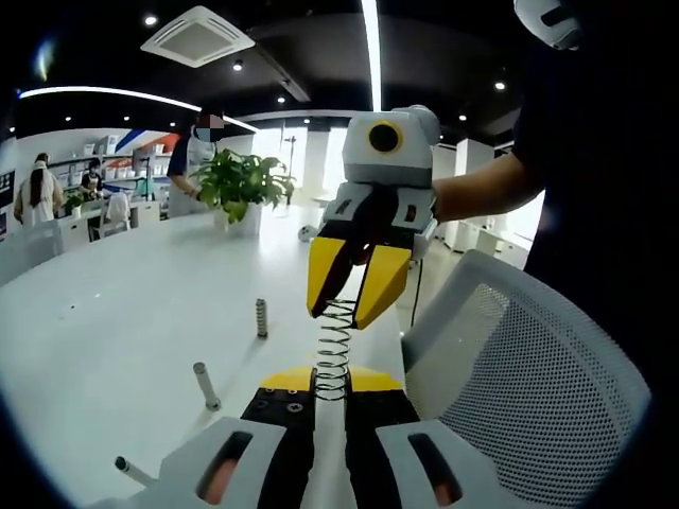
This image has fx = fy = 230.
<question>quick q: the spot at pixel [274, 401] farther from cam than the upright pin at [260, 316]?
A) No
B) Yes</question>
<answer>A</answer>
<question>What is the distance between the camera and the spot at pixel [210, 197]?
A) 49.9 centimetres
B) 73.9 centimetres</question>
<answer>B</answer>
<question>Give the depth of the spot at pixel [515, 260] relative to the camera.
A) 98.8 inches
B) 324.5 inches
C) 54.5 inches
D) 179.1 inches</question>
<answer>A</answer>
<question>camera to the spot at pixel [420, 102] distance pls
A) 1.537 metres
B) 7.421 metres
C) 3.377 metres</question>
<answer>C</answer>
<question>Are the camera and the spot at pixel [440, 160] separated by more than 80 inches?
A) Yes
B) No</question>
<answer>A</answer>
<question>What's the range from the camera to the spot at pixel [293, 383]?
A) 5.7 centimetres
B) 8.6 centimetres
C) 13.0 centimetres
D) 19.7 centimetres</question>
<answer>B</answer>
